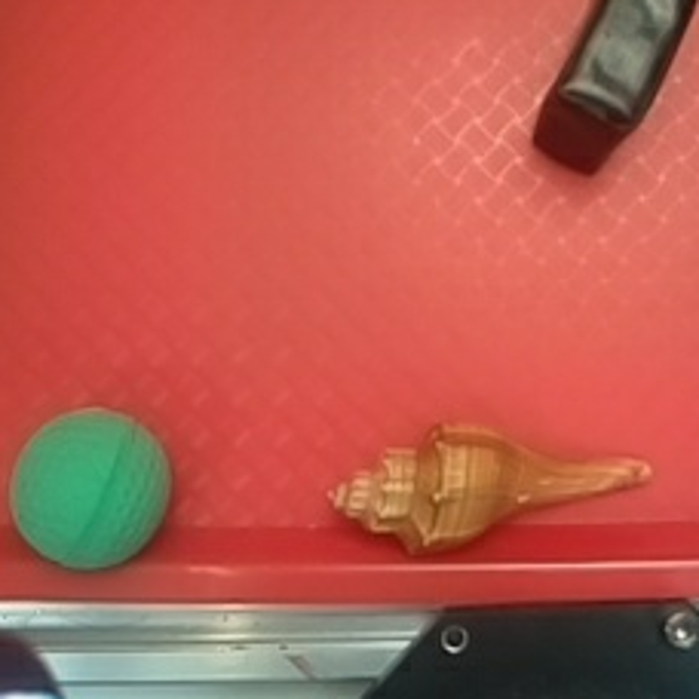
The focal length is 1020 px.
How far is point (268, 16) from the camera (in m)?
0.292
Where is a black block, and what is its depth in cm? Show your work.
Pixel: (623, 59)
Edge pixels: (576, 40), (661, 82)
Span in the image = sqrt((661 - 576)^2 + (82 - 40)^2) = 95 px
Physical span ≈ 2.4 cm
Distance = focal length * physical span / span in the image = 1020 * 2.4 / 95 = 25.8 cm
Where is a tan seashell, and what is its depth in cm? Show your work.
Pixel: (476, 485)
Edge pixels: (471, 428), (502, 518)
Span in the image = sqrt((502 - 471)^2 + (518 - 428)^2) = 95 px
Physical span ≈ 2.4 cm
Distance = focal length * physical span / span in the image = 1020 * 2.4 / 95 = 25.8 cm
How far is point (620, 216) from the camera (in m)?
0.290
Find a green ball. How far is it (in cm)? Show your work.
Pixel: (96, 485)
Edge pixels: (71, 570), (110, 412)
Span in the image = sqrt((110 - 71)^2 + (570 - 412)^2) = 163 px
Physical span ≈ 4.0 cm
Distance = focal length * physical span / span in the image = 1020 * 4.0 / 163 = 25.0 cm
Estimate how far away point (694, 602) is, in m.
0.268
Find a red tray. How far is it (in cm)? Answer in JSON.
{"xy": [170, 157], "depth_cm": 28.8}
